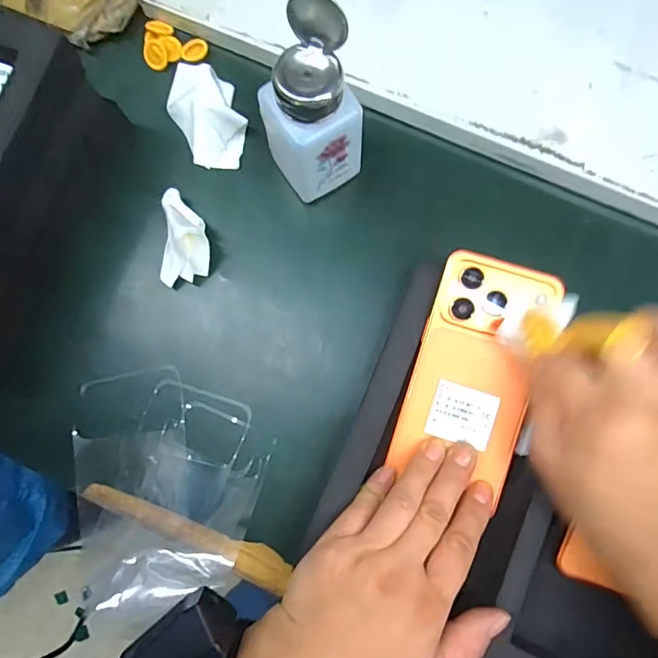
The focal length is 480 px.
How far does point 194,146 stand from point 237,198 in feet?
0.17

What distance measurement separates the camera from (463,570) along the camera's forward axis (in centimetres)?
27.1

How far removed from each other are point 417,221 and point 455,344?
0.10 metres

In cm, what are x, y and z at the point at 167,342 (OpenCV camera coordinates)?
(-11.7, 1.0, 34.8)

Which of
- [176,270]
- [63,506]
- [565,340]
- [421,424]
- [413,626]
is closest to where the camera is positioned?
[413,626]

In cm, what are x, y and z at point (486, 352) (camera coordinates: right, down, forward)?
(10.1, 1.5, 30.4)

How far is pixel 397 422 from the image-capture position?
312mm

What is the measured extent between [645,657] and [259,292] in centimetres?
33.3

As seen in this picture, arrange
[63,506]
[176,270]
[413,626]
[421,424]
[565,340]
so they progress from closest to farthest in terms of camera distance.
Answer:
[413,626] → [565,340] → [421,424] → [176,270] → [63,506]

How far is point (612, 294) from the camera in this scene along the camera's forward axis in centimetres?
34.5

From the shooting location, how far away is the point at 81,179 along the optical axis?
342mm

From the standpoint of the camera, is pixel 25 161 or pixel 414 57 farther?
pixel 414 57

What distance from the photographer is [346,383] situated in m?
0.34

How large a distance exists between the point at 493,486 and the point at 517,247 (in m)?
0.17

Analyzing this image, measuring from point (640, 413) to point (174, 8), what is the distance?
418 mm

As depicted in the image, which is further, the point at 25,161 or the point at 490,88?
the point at 490,88

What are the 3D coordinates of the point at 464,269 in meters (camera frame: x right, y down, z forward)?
(0.086, -0.038, 0.305)

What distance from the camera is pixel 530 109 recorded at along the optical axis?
1.152ft

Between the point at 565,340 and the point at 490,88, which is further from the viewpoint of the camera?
the point at 490,88

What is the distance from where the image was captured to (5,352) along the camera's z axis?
32.5cm

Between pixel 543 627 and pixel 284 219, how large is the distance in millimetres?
329

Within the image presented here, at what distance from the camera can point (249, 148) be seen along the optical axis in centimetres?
37.2

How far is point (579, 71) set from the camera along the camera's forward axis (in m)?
0.36
